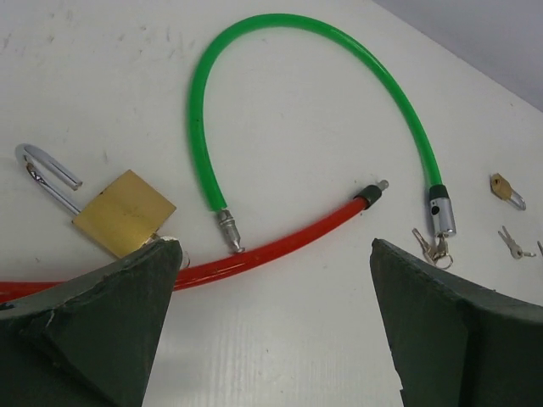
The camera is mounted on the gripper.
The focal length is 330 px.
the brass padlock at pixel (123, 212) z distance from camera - 19.9 centimetres.
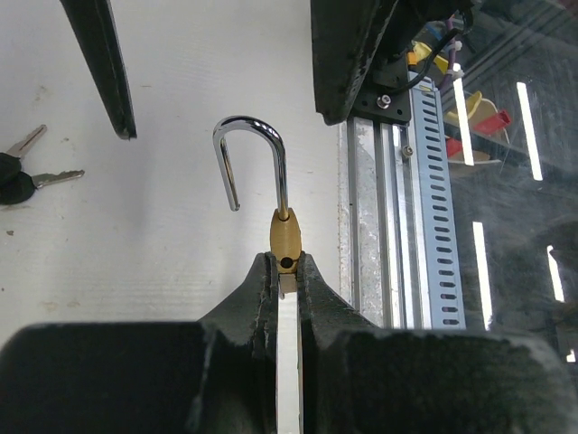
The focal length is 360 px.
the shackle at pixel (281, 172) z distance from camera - 12.3 centimetres.
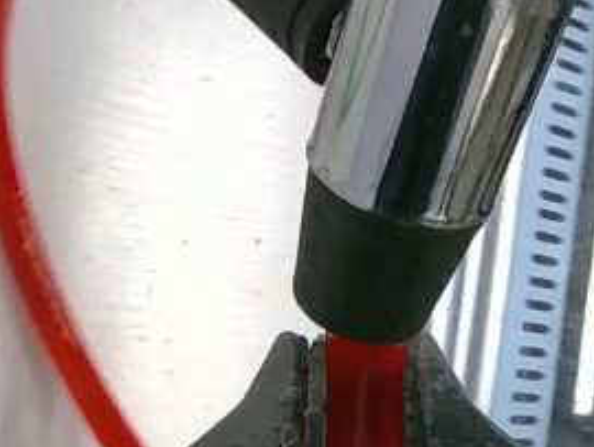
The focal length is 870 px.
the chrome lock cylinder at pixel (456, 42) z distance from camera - 9.0 centimetres.
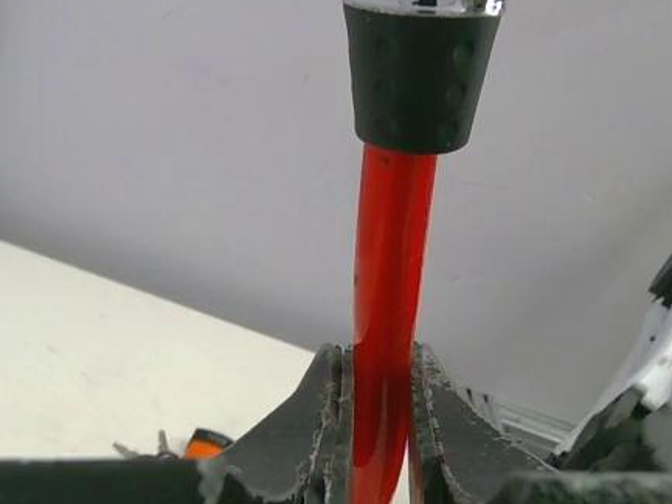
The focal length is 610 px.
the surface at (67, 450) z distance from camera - 55.9 centimetres.
